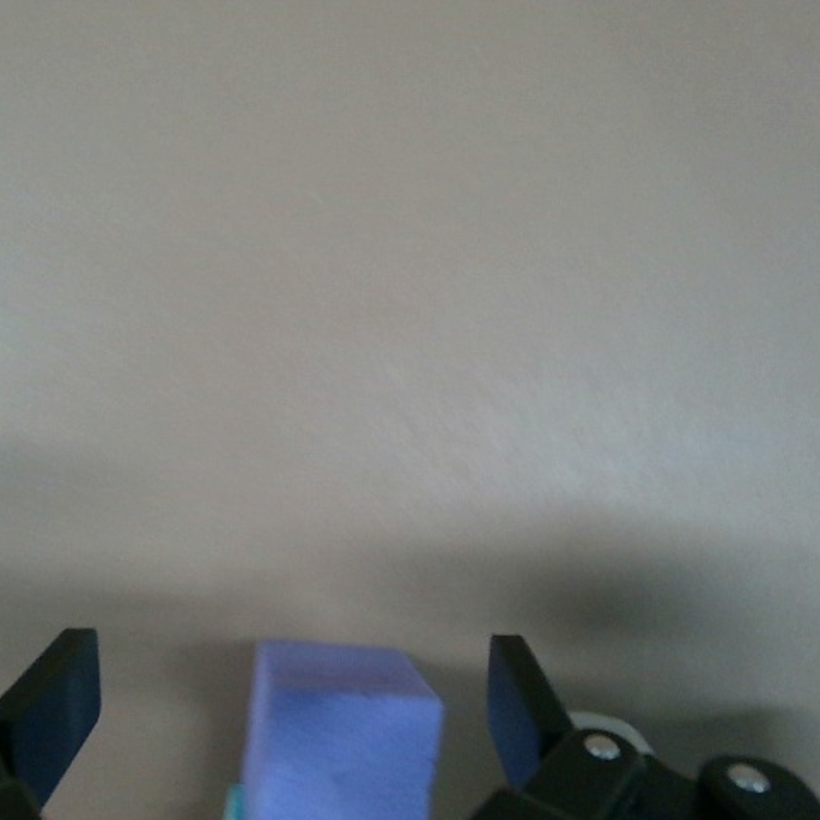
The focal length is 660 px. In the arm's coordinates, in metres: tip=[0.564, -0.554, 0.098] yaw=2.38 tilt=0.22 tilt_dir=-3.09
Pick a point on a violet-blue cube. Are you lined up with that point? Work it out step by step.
Violet-blue cube: pixel (344, 718)
Spot straight below the gripper: (273, 590)
Offset right in the image: about 0.018 m
Offset up in the image: about -0.029 m
Image right, in the arm's axes = (cos(yaw), sin(yaw)) = (cos(2.38), sin(2.38)) = (-0.724, 0.690)
Image up, in the arm's axes = (-sin(yaw), cos(yaw)) = (-0.690, -0.724)
Move = offset right * image right + offset up * image up = 0.018 * (-0.724, 0.690) + (-0.029) * (-0.690, -0.724) = (0.007, 0.033) m
Goal = tip + move = (0.564, -0.554) + (0.007, 0.033) = (0.571, -0.521) m
Length of the move = sqrt(0.007^2 + 0.033^2) = 0.034 m
Lined up (within 0.02 m)? 0.034 >= 0.02, so no
